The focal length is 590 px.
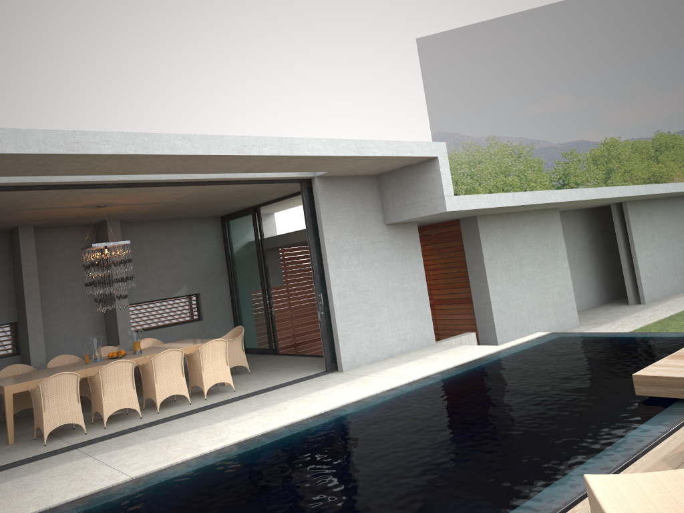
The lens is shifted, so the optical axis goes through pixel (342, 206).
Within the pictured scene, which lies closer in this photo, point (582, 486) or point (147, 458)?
point (582, 486)

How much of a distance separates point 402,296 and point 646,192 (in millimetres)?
7735

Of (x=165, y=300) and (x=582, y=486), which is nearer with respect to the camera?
(x=582, y=486)

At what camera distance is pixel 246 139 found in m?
7.43

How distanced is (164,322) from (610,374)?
365 inches

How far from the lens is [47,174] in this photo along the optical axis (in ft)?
22.5

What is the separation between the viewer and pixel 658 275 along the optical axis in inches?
694

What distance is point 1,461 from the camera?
6.97 meters

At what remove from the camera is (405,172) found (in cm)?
1034

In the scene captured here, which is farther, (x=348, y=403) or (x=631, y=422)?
(x=348, y=403)

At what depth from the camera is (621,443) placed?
15.8ft

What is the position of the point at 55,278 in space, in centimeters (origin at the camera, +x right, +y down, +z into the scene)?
(-564, 141, 1159)

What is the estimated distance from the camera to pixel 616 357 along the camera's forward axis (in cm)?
790

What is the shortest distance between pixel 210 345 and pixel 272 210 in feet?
19.1

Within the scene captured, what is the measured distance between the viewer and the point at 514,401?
649cm

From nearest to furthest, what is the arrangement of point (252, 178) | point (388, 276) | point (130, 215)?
point (252, 178)
point (388, 276)
point (130, 215)

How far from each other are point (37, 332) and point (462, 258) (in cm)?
866

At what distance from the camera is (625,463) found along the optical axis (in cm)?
439

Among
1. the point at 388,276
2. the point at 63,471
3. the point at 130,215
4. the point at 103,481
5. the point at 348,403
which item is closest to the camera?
the point at 103,481

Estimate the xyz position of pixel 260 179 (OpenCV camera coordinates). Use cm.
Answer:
(-131, -44, 943)

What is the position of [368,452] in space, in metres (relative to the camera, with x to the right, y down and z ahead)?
(0.25, 2.29, 5.50)

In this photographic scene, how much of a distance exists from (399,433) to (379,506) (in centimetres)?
169

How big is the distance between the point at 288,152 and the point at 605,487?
215 inches
